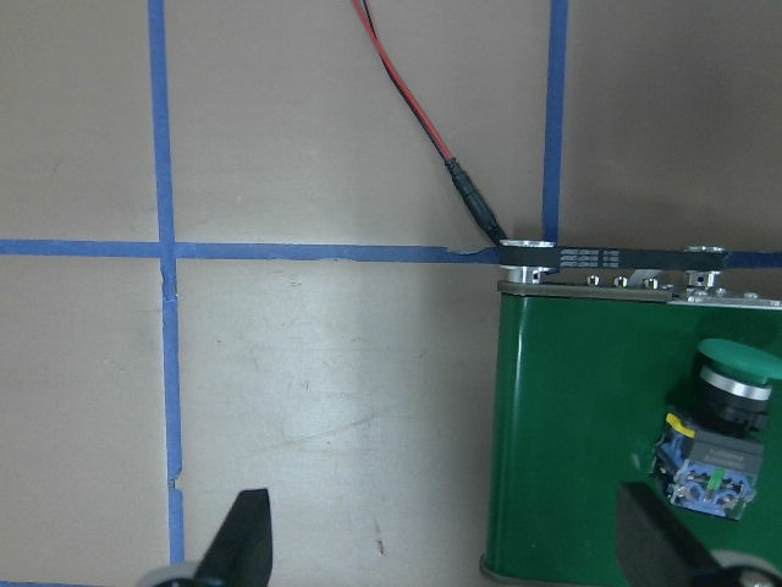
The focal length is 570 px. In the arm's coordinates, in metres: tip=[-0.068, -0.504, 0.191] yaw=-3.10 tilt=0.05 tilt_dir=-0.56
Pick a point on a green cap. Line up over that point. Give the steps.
Green cap: pixel (750, 366)
Spot straight below the gripper: (429, 359)
Offset right in the image: about 0.156 m
Offset up in the image: about 0.011 m
Image right, in the arm's axes = (cos(yaw), sin(yaw)) = (cos(-3.10), sin(-3.10)) = (-0.999, -0.042)
Image up, in the arm's axes = (-sin(yaw), cos(yaw)) = (0.042, -0.999)
Move = offset right * image right + offset up * image up = 0.156 * (-0.999, -0.042) + 0.011 * (0.042, -0.999) = (-0.155, -0.018) m
Target = tip + move = (-0.068, -0.504) + (-0.155, -0.018) = (-0.223, -0.522) m
Distance to move = sqrt((-0.155)^2 + (-0.018)^2) = 0.156 m
Lined up before the move (within 0.02 m)? 0.156 >= 0.02, so no
